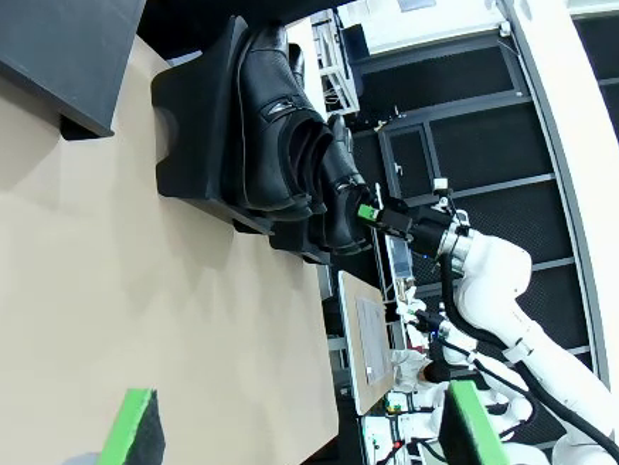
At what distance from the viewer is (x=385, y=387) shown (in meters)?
2.619

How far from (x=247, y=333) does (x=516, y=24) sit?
4.848 m

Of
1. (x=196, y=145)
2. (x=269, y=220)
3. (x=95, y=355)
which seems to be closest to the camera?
(x=95, y=355)

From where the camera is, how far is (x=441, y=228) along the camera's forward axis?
3.052 ft

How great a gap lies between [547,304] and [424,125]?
6.952 ft

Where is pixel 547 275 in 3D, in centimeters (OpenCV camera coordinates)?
(223.8, 39.0, 447.1)

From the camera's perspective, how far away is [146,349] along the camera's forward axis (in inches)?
19.26

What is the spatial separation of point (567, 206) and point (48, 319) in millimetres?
4811

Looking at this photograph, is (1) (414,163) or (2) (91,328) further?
(1) (414,163)

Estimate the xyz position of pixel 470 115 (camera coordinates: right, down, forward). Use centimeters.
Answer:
(159.8, -116.7, 484.8)

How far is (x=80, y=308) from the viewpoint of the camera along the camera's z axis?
0.403 meters

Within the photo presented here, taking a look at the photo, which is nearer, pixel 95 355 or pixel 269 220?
pixel 95 355

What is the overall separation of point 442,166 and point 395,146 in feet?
1.703

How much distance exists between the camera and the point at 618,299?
3.993 metres

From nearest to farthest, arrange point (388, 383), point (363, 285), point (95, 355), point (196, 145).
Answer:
point (95, 355) < point (196, 145) < point (363, 285) < point (388, 383)

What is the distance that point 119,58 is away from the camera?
0.393 metres

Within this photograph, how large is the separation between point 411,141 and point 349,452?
145.99 inches

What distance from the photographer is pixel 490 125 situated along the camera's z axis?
187.97 inches

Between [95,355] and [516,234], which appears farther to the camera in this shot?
[516,234]

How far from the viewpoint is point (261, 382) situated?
0.761m

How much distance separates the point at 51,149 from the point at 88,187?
0.056 metres

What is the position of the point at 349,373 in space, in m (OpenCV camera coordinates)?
(0.158, 0.557, 1.979)

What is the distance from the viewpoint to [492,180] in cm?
473.6
